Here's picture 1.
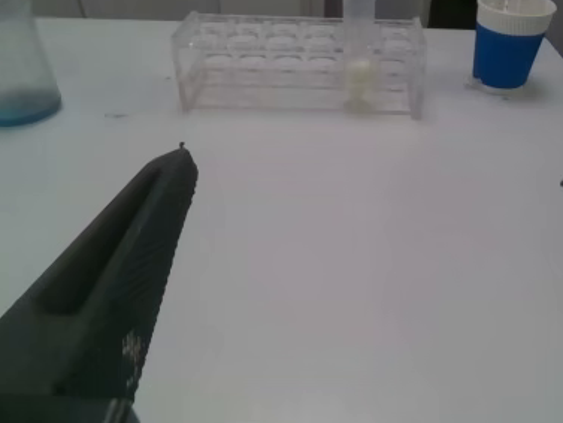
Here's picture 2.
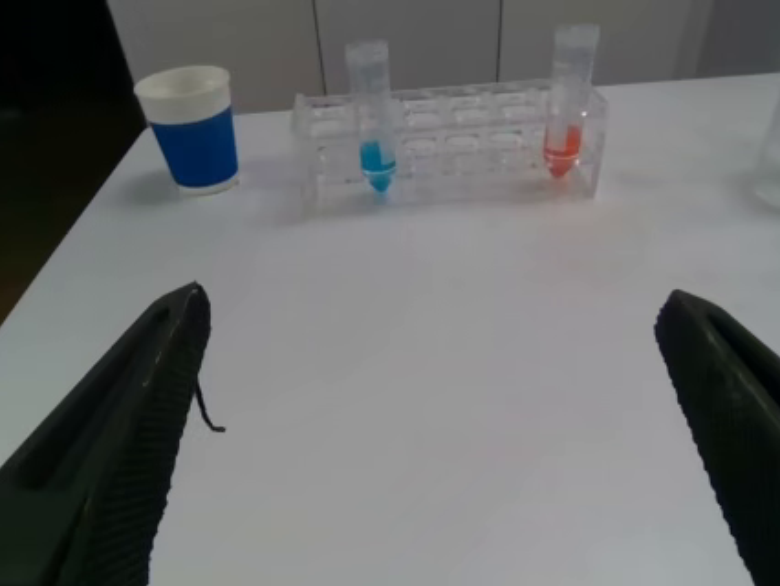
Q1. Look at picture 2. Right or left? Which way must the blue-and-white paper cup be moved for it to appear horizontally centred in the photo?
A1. right

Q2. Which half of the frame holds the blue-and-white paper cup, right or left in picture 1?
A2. right

